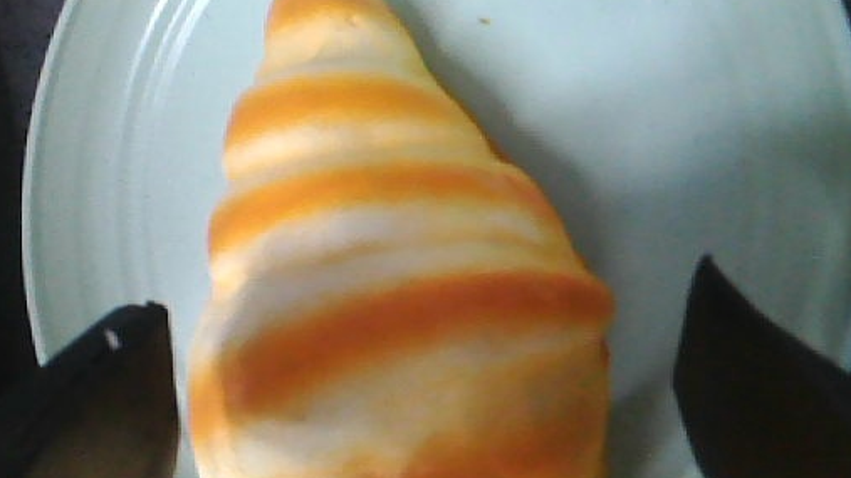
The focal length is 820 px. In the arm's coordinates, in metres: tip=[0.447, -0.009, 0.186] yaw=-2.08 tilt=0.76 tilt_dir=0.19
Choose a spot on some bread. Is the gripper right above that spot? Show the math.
Bread: at (400, 353)
Spot straight below the gripper: (451, 356)
Offset right in the picture ~ -0.007 m
Offset up in the picture ~ 0.001 m
Picture right, in the arm's axes = (cos(yaw), sin(yaw)) = (cos(-2.08), sin(-2.08)) = (-0.487, -0.873)
Picture up, in the arm's axes = (-sin(yaw), cos(yaw)) = (0.873, -0.487)
Move = offset right * picture right + offset up * picture up = -0.007 * (-0.487, -0.873) + 0.001 * (0.873, -0.487) = (0.004, 0.006) m
Goal = tip + move = (0.447, -0.009) + (0.004, 0.006) = (0.451, -0.003) m
Length of the move = sqrt(0.004**2 + 0.006**2) = 0.007 m
Lined up (within 0.02 m)? 0.007 < 0.02, so yes
